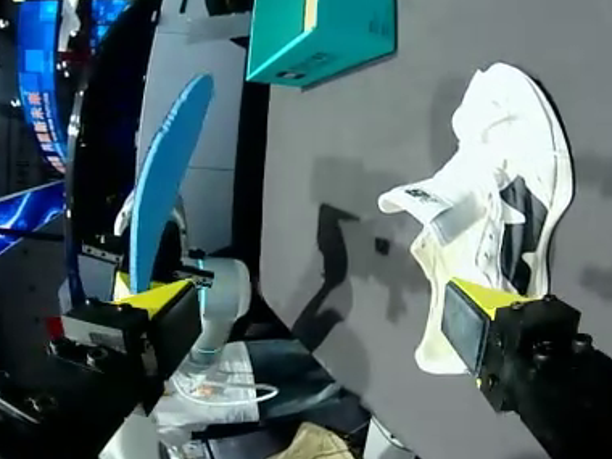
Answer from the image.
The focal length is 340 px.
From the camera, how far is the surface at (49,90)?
4107 mm.
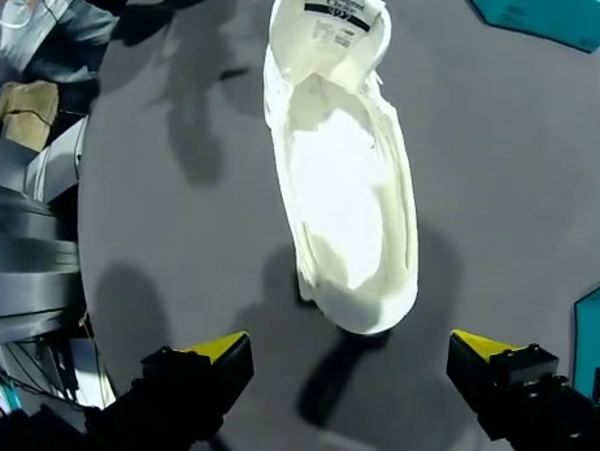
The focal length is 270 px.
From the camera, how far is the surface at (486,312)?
217 mm.
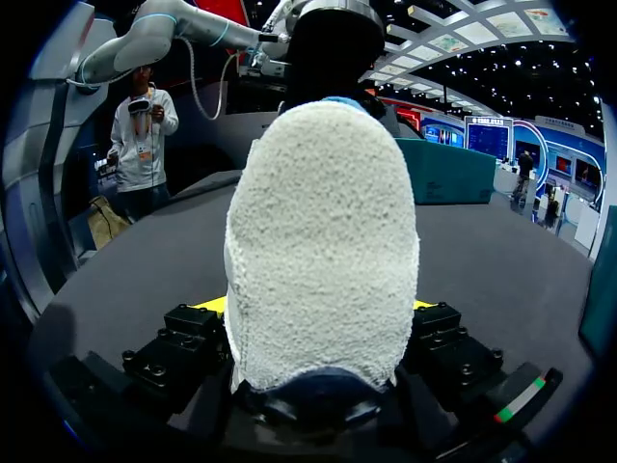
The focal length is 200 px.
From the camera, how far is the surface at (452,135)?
5008 mm.
